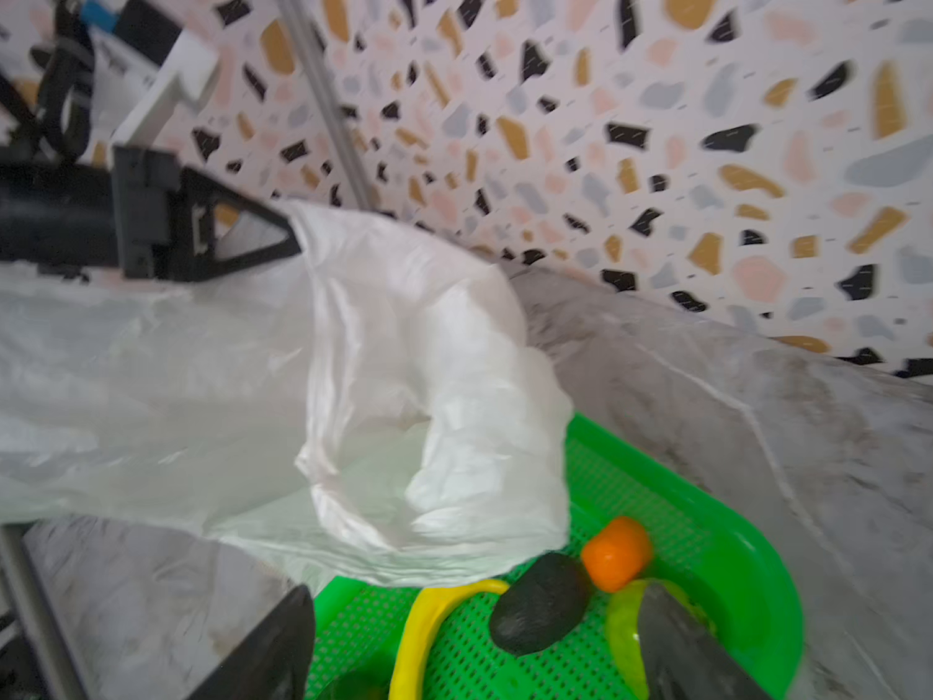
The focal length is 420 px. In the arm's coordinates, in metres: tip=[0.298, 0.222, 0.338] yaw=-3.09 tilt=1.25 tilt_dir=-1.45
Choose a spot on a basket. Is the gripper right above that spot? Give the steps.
Basket: pixel (558, 696)
Going straight down, the gripper lands: below the image
Error right in the image ~ 0.006 m
Error up in the image ~ 0.031 m
Image right, in the arm's axes = (cos(yaw), sin(yaw)) = (cos(-3.09), sin(-3.09)) = (-0.999, -0.052)
Image up, in the arm's axes = (-sin(yaw), cos(yaw)) = (0.052, -0.999)
Move = error right * image right + error up * image up = 0.006 * (-0.999, -0.052) + 0.031 * (0.052, -0.999) = (-0.004, -0.031) m
New position = tip + move = (0.298, 0.222) + (-0.004, -0.031) = (0.294, 0.191) m
Distance to move = sqrt((-0.004)**2 + (-0.031)**2) = 0.031 m
Lined up (within 0.02 m)? 0.031 >= 0.02, so no
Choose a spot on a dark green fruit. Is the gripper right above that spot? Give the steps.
Dark green fruit: pixel (537, 614)
Going straight down, the gripper lands: below the image
Error right in the image ~ -0.002 m
Error up in the image ~ 0.073 m
Image right, in the arm's axes = (cos(yaw), sin(yaw)) = (cos(-3.09), sin(-3.09)) = (-0.999, -0.052)
Image up, in the arm's axes = (-sin(yaw), cos(yaw)) = (0.052, -0.999)
Move = error right * image right + error up * image up = -0.002 * (-0.999, -0.052) + 0.073 * (0.052, -0.999) = (0.006, -0.073) m
New position = tip + move = (0.298, 0.222) + (0.006, -0.073) = (0.304, 0.149) m
Distance to move = sqrt(0.006**2 + (-0.073)**2) = 0.073 m
Lined up (within 0.02 m)? 0.073 >= 0.02, so no
